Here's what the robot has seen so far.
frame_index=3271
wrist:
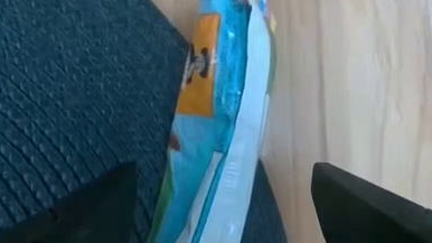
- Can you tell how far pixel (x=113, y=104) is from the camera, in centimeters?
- approx. 12 centimetres
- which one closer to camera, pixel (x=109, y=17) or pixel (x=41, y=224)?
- pixel (x=41, y=224)
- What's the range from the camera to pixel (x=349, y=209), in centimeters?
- approx. 9 centimetres
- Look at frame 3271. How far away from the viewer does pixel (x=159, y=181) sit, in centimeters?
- approx. 12 centimetres
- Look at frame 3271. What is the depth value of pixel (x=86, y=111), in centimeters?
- approx. 12 centimetres
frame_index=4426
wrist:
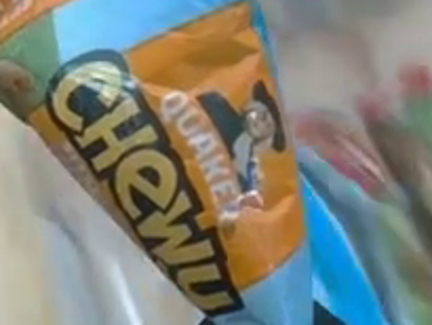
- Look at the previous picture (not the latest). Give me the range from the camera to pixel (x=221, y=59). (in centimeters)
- approx. 10 centimetres
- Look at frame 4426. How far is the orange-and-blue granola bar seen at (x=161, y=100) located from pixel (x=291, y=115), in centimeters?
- approx. 25 centimetres
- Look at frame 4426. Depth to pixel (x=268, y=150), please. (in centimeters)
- approx. 8 centimetres
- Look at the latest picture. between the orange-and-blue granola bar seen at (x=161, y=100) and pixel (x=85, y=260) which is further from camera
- pixel (x=85, y=260)
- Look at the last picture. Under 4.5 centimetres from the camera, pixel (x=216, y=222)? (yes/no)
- no
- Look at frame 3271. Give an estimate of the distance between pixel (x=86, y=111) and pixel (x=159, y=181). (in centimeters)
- approx. 3 centimetres
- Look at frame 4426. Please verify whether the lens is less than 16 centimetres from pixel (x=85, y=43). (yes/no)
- yes
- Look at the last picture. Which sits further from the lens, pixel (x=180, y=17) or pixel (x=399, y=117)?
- pixel (x=399, y=117)
